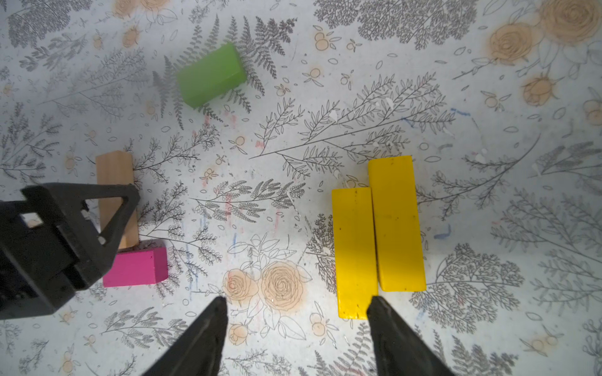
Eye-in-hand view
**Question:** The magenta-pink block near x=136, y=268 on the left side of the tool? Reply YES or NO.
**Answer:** YES

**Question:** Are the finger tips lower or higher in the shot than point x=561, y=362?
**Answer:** The finger tips are higher in the shot.

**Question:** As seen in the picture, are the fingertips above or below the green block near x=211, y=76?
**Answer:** In the picture, the fingertips are below the green block near x=211, y=76.

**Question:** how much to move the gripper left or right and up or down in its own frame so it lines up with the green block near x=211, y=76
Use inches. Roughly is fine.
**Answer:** The alignment correction needed for the green block near x=211, y=76 in the gripper's own frame is 3 in to the left and 3 in up.

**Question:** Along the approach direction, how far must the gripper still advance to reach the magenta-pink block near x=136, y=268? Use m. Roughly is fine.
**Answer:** The axial distance from the jaws to the magenta-pink block near x=136, y=268 is 0.08 m.

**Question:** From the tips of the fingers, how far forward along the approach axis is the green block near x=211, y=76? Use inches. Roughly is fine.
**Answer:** Counting only the direction the gripper points, the green block near x=211, y=76 is ahead of the jaw tips by 6 in.

